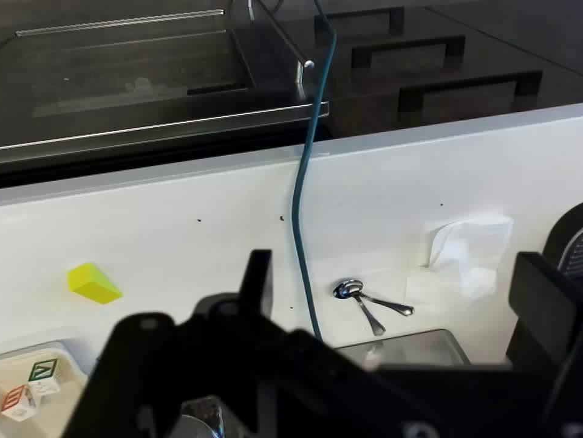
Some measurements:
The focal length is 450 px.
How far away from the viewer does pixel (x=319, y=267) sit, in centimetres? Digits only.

60.3

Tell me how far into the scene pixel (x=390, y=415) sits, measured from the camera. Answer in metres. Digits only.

0.072

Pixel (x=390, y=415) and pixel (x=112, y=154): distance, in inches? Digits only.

19.5

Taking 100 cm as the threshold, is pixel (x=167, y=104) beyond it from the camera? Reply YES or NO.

NO.

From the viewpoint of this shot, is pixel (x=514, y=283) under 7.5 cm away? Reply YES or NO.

NO.

